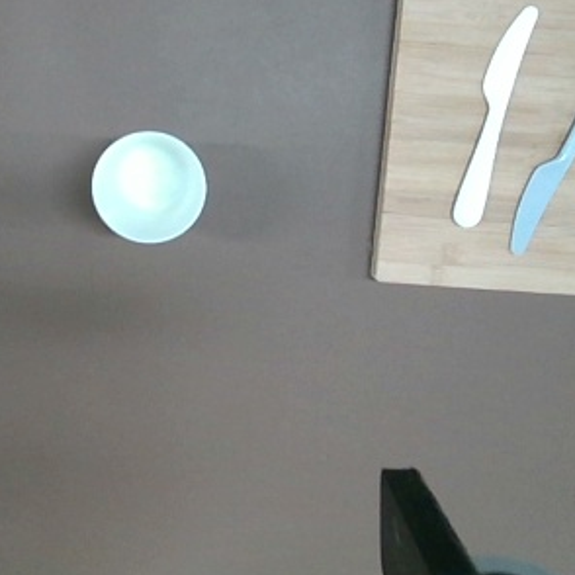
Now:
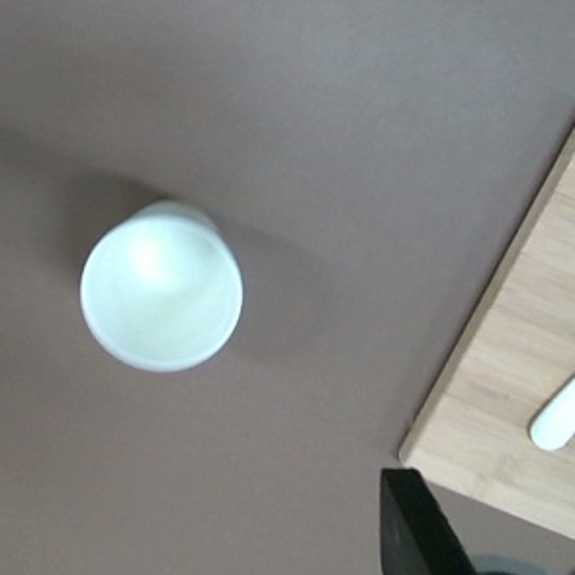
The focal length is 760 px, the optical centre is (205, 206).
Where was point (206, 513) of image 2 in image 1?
[248, 370]
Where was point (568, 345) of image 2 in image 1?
[455, 146]
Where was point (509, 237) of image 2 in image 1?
[386, 87]
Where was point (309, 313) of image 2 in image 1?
[267, 191]
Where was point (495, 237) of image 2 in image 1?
[376, 90]
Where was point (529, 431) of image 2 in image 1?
[453, 219]
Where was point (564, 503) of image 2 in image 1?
[500, 265]
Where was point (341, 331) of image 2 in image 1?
[294, 196]
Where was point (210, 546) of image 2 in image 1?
[260, 395]
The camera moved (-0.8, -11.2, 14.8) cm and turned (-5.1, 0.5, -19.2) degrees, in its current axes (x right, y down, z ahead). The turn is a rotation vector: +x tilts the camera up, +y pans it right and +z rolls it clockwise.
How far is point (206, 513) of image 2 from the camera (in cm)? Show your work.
Match in image 1: (248, 370)
Lens distortion: small
Corrected for the turn = (248, 370) rotated by (5.1, -0.5, 19.2) degrees = (197, 305)
Shift in y = 305 - 513 = -208 px
Pixels from centre = 305 - 206 = 99 px
Depth = (focal length · move down - pixels from centre · move ahead) / shift = (760 · (-11.2) - 99 · 14.8) / (-208) = (-8512 - 1465.2) / (-208) = -9977.2 / (-208) = 48.0 cm
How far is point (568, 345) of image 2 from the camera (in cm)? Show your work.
Match in image 1: (455, 146)
Lens distortion: small
Corrected for the turn = (455, 146) rotated by (5.1, -0.5, 19.2) degrees = (466, 164)
Shift in y = 164 - 345 = -181 px
Pixels from centre = 164 - 206 = -42 px
Depth = (focal length · move down - pixels from centre · move ahead) / shift = (760 · (-11.2) - (-42) · 14.8) / (-181) = (-8512 - (-621.6)) / (-181) = -7890.4 / (-181) = 43.6 cm
